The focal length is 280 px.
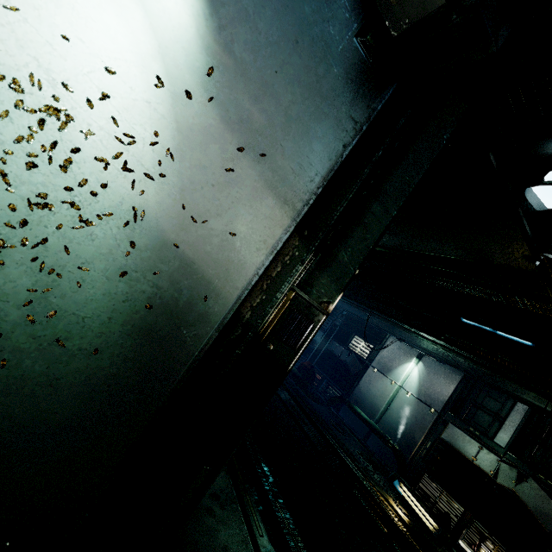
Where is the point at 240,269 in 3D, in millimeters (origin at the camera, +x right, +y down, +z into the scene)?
(-161, -29, 1239)

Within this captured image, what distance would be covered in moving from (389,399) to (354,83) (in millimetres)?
12468

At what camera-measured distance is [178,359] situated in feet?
3.97

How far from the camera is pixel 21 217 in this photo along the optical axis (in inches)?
34.9

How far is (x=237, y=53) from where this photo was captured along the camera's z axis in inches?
41.0

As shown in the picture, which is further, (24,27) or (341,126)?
(341,126)

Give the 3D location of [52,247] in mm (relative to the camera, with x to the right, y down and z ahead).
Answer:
(-758, -98, 935)

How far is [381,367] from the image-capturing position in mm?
12344

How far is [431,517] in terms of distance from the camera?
23.7ft

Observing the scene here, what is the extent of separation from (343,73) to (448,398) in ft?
38.4

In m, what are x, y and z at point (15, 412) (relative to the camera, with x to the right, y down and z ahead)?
(-0.94, 0.49, 1.00)

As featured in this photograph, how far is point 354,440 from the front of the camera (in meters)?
10.5

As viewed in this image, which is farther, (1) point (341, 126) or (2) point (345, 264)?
(2) point (345, 264)

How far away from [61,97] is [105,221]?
0.39 m

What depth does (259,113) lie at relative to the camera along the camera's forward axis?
112 cm

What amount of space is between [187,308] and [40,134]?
2.46 feet

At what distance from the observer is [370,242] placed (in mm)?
1528

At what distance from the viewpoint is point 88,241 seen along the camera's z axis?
3.20ft

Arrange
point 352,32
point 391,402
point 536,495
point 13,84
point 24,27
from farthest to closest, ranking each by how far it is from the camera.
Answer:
1. point 391,402
2. point 536,495
3. point 352,32
4. point 24,27
5. point 13,84

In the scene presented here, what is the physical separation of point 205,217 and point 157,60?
0.54 m

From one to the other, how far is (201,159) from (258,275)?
541 mm

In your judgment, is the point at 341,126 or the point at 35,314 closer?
the point at 35,314

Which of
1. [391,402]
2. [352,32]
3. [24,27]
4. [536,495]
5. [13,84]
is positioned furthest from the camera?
[391,402]
